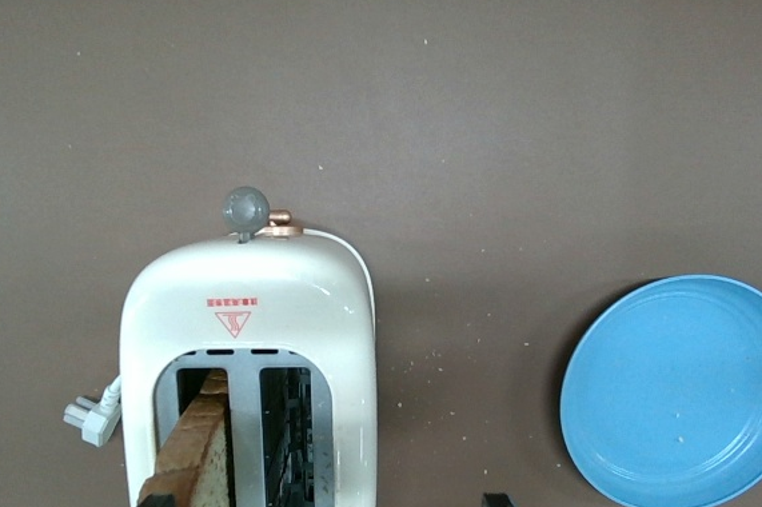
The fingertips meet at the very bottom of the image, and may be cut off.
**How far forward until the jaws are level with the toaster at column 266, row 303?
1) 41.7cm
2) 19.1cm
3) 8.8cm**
3)

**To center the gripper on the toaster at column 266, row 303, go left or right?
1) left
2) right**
1)

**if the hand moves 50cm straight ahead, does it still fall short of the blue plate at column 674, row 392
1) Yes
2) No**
2)

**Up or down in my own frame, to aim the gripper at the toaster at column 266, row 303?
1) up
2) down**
1)

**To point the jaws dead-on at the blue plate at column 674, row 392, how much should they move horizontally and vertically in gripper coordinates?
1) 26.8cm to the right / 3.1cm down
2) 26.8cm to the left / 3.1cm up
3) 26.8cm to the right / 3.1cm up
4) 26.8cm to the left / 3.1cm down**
1)

